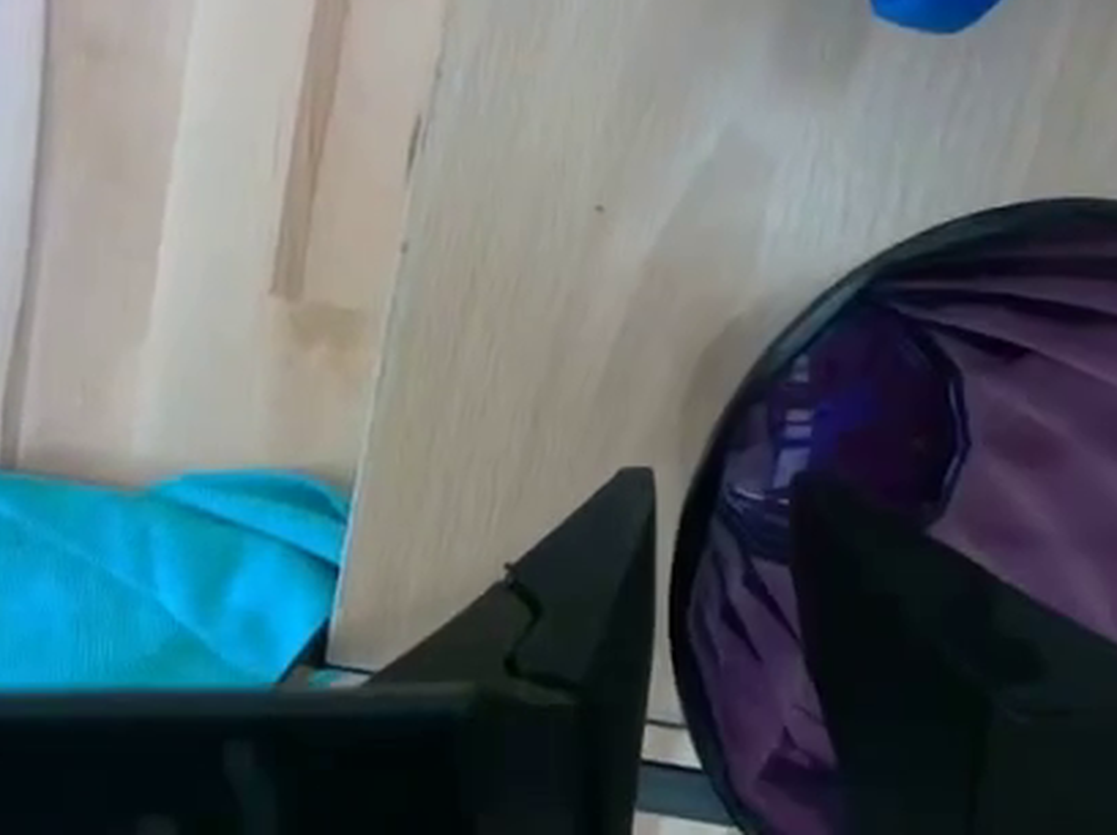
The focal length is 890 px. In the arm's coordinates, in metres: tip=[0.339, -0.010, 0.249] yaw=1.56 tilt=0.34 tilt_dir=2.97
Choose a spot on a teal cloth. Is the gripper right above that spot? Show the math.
Teal cloth: pixel (88, 577)
Where the gripper would land: (660, 424)
Offset right in the picture: about -0.218 m
Offset up in the picture: about -0.072 m
Picture right, in the arm's axes = (cos(yaw), sin(yaw)) = (cos(1.56), sin(1.56)) = (0.011, 1.000)
Picture up, in the arm's axes = (-sin(yaw), cos(yaw)) = (-1.000, 0.011)
Move = offset right * picture right + offset up * picture up = -0.218 * (0.011, 1.000) + (-0.072) * (-1.000, 0.011) = (0.070, -0.219) m
Goal = tip + move = (0.339, -0.010) + (0.070, -0.219) = (0.409, -0.229) m
Distance to move = sqrt(0.070^2 + (-0.219)^2) = 0.230 m
Lined up (within 0.02 m)? 0.230 >= 0.02, so no
